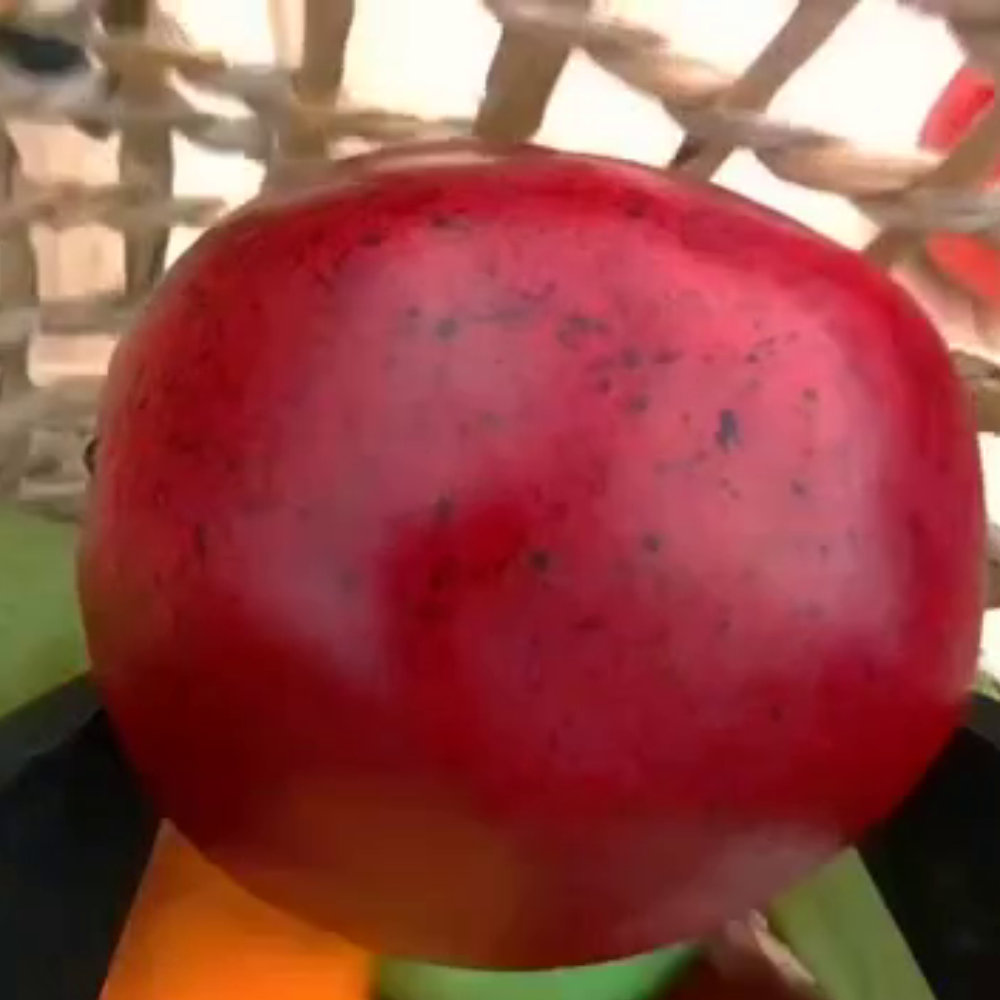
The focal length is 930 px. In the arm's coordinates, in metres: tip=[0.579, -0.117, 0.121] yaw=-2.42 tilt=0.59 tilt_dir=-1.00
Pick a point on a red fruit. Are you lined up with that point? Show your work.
Red fruit: at (529, 563)
Where the gripper would land: (508, 672)
Offset right in the image ≈ -0.007 m, after correcting for the viewing angle (in raw pixels, the point is right of the landing spot)
Offset up in the image ≈ 0.005 m
Image right, in the arm's axes = (cos(yaw), sin(yaw)) = (cos(-2.42), sin(-2.42)) = (-0.751, -0.661)
Image up, in the arm's axes = (-sin(yaw), cos(yaw)) = (0.661, -0.751)
Move = offset right * image right + offset up * image up = -0.007 * (-0.751, -0.661) + 0.005 * (0.661, -0.751) = (0.009, 0.001) m
Goal = tip + move = (0.579, -0.117) + (0.009, 0.001) = (0.588, -0.116) m
Length of the move = sqrt(0.009^2 + 0.001^2) = 0.009 m
Lined up (within 0.02 m)? 0.009 < 0.02, so yes
